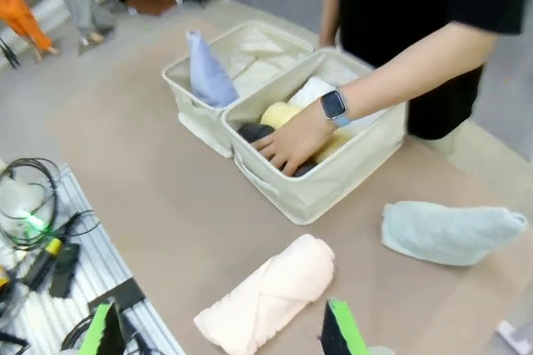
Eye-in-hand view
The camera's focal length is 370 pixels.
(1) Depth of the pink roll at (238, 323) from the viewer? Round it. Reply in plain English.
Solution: Along the camera's viewing axis, the pink roll at (238, 323) is 20 inches out.
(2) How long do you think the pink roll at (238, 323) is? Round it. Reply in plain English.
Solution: Judging from the image, the pink roll at (238, 323) is about 9 inches long.
